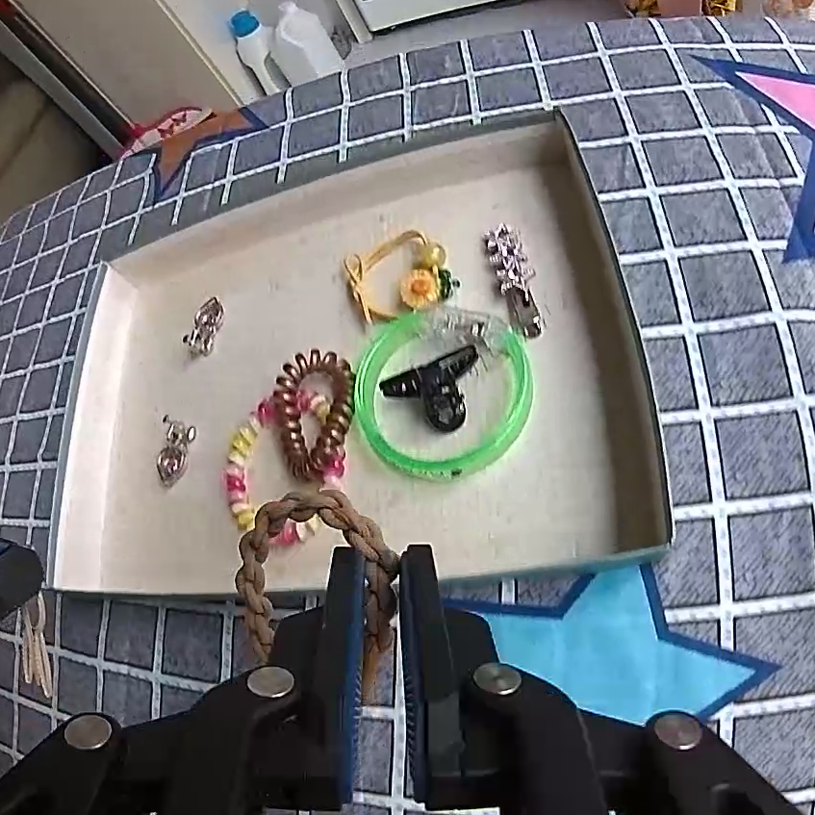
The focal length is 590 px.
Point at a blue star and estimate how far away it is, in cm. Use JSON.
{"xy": [608, 649], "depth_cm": 19.8}
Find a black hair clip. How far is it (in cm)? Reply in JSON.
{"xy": [431, 383], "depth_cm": 24.1}
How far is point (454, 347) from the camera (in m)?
0.261
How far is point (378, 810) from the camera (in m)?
0.205
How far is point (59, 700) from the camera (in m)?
0.284
